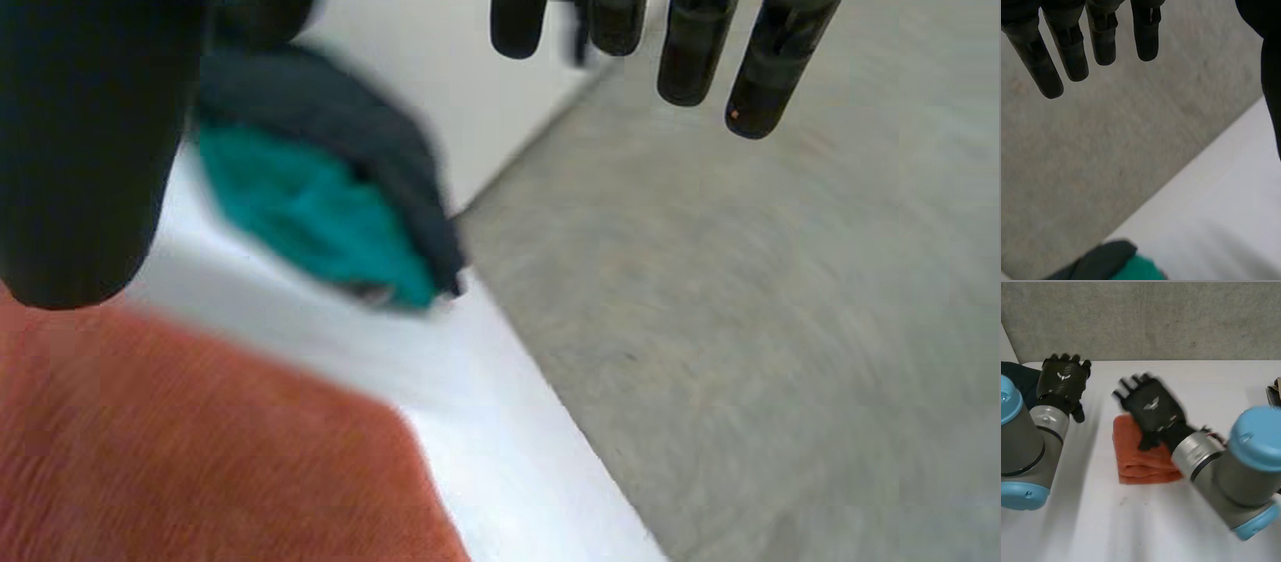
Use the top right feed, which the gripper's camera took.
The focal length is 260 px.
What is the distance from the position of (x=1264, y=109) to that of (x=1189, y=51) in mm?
235

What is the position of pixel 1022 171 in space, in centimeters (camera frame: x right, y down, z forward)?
(-27.5, 7.5, 61.7)

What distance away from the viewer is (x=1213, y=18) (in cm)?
66.7

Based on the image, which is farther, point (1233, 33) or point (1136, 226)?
point (1233, 33)

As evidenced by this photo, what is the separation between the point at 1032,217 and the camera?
62.8 centimetres

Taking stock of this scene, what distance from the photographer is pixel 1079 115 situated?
0.630 m

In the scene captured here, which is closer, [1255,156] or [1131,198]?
[1255,156]

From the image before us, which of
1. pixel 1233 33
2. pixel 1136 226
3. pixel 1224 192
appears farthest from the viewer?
pixel 1233 33

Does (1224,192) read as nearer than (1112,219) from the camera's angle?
Yes

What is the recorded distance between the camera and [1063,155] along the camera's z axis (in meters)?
0.630

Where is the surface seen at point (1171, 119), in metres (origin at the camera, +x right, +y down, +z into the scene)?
(0.077, -0.052, 0.666)

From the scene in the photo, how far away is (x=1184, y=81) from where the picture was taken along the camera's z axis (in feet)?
2.184

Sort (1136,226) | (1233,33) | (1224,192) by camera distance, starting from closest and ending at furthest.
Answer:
(1224,192) → (1136,226) → (1233,33)

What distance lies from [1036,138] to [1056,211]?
180 millimetres

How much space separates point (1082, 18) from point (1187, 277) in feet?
1.881

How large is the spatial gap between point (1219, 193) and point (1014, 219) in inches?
18.82

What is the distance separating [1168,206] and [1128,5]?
475 mm

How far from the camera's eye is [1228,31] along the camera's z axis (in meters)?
0.676

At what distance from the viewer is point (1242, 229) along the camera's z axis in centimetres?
32.6

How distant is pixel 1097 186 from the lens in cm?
64.7

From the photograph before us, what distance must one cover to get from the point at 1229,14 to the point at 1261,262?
2.026 ft

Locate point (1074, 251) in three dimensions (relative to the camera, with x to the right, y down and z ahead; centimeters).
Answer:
(-16.6, 27.6, 64.9)

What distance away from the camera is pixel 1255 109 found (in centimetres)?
65.6
